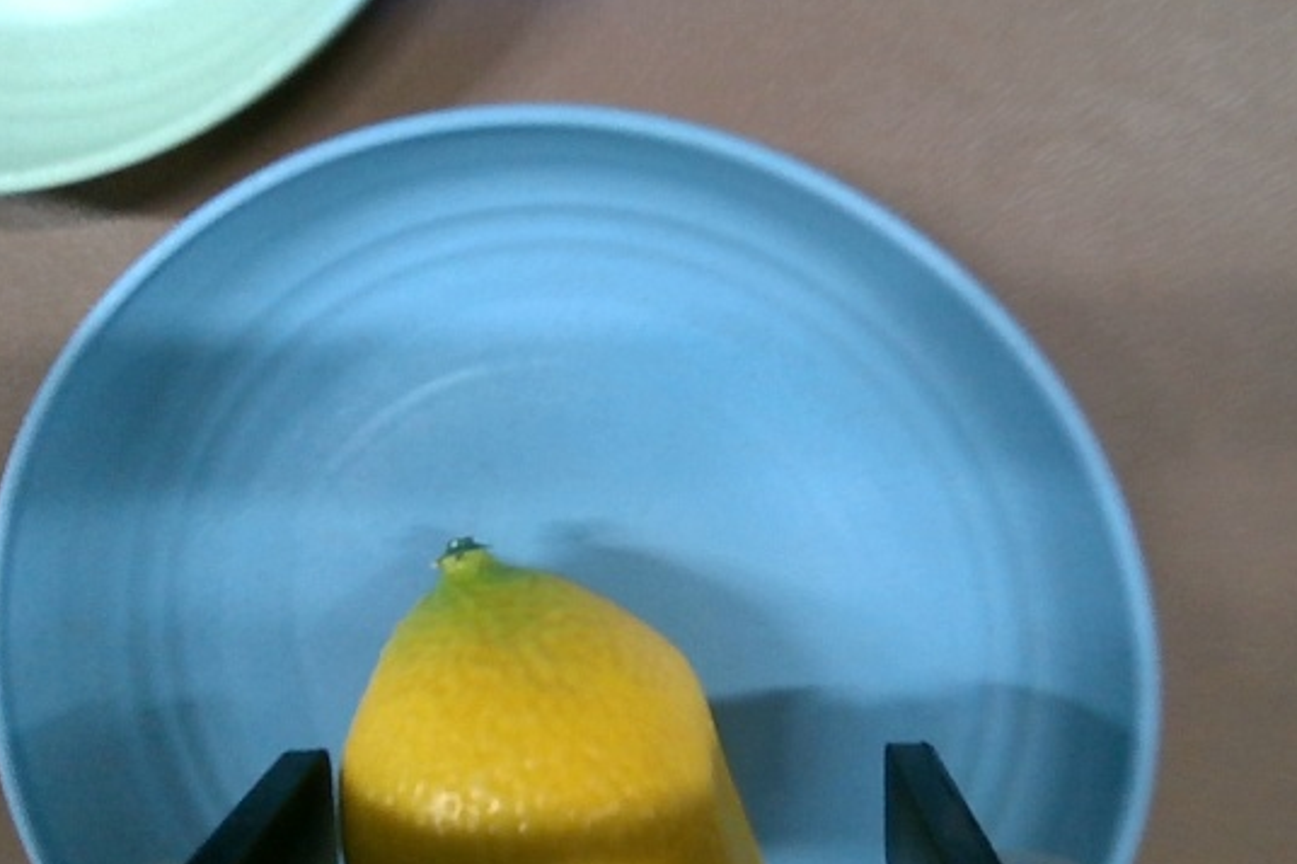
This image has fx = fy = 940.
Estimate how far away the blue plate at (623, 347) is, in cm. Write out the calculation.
Real span: about 18.3 cm
Edges: (7, 469), (1148, 604)
Apparent span = sqrt((1148 - 7)^2 + (604 - 469)^2) = 1149 px
Distance from the camera = focal length * real span / apparent span = 940 * 18.3 / 1149 = 15.0 cm
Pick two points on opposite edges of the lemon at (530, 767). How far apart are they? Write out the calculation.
Real span: about 5.5 cm
Edges: (342, 767), (727, 767)
Apparent span = 727 - 342 = 385 px
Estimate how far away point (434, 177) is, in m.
0.144
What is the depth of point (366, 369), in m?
0.159
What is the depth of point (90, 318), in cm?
14.6
